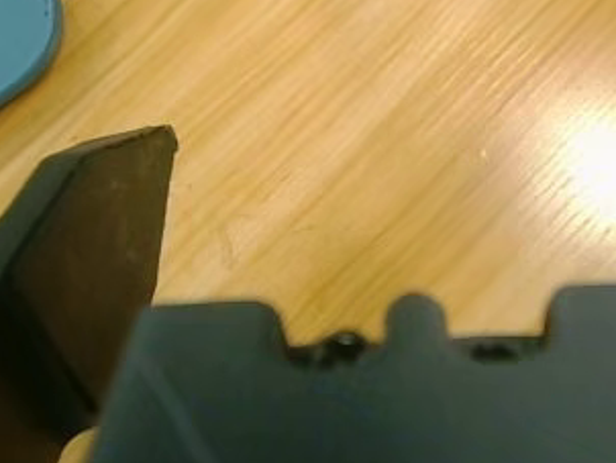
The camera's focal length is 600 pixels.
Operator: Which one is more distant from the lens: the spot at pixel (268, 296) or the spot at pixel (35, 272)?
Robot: the spot at pixel (268, 296)
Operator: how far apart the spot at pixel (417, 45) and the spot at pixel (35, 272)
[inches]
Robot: 7.5 in
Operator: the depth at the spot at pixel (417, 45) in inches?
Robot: 9.3 in
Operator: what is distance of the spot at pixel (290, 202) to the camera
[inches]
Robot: 9.4 in
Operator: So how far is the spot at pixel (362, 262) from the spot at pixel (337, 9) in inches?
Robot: 4.1 in
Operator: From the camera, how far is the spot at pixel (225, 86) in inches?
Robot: 9.7 in
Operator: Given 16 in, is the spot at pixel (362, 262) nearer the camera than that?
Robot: yes
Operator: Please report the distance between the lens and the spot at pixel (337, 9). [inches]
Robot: 9.6 in
